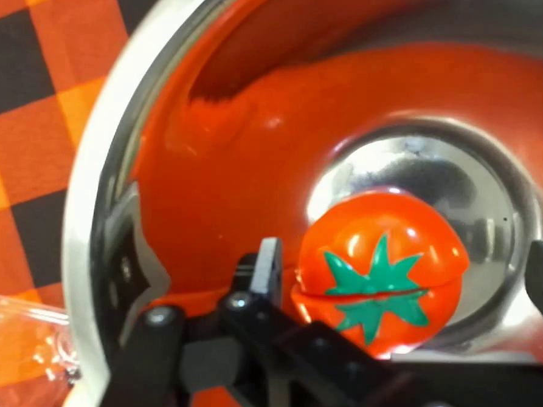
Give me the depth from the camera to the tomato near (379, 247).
Around 13.9cm.
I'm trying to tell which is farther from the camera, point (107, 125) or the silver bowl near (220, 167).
The silver bowl near (220, 167).
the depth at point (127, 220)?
Around 13.7cm.
